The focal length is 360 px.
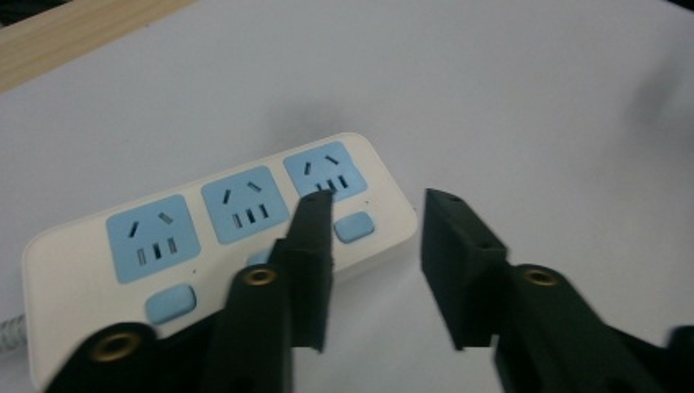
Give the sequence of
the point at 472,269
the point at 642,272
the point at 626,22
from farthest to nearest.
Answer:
the point at 626,22
the point at 642,272
the point at 472,269

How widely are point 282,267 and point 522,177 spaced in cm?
20.7

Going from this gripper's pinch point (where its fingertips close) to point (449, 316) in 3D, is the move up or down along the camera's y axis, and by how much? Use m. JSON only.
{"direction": "down", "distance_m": 0.021}

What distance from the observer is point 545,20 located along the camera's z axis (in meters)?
0.328

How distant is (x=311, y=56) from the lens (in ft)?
0.888

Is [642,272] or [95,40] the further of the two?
[95,40]

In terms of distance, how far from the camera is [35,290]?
141 mm

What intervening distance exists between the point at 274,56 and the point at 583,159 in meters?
0.236

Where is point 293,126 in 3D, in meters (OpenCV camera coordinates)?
(-0.035, -0.046, 0.235)

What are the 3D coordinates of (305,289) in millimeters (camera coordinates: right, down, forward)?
(-9, 20, 77)

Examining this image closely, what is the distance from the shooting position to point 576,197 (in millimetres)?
231

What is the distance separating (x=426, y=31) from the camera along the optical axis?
0.301 meters

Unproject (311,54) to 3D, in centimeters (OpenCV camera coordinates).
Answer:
(-2.7, -10.9, 27.2)

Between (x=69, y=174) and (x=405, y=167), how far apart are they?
0.197 meters

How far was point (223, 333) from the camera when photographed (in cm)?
5.7

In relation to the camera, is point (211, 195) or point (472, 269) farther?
point (211, 195)

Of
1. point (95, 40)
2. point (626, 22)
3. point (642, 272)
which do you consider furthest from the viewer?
point (626, 22)

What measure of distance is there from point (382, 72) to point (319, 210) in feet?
0.668

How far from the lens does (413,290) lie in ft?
0.617

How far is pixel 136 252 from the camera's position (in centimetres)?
15.1

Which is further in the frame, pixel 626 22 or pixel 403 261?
pixel 626 22

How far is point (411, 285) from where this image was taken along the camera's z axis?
18.9cm

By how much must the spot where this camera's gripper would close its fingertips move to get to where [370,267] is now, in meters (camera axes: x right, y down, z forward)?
(0.002, 0.029, 0.068)

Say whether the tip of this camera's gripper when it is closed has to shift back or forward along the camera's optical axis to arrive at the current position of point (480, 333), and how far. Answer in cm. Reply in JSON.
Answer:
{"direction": "back", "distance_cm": 3.5}

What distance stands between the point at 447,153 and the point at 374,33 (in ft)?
0.417

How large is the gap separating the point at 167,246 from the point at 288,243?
0.101 meters

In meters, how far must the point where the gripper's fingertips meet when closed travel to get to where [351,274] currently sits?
0.070
